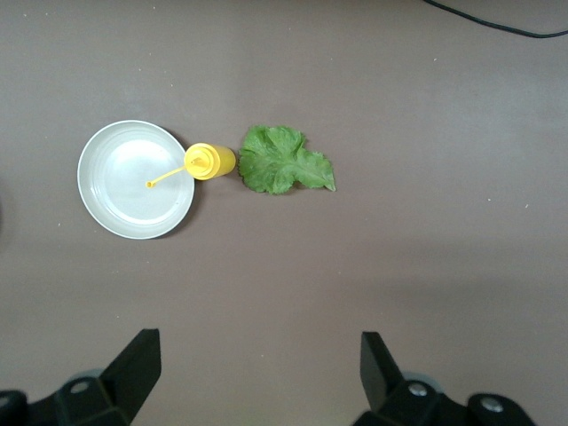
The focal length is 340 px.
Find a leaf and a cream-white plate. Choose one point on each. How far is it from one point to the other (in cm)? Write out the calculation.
Leaf: pixel (275, 160), depth ~ 57.1 cm
Cream-white plate: pixel (127, 154), depth ~ 58.2 cm
Offset across the image ~ 25.3 cm
Depth offset = 58.2 - 57.1 = 1.1 cm
Straight-line distance = sqrt(offset across the image**2 + depth offset**2) = sqrt(25.3**2 + 1.1**2) = 25.3 cm
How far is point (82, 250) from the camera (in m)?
0.618
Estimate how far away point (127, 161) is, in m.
0.584
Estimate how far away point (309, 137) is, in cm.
57.4
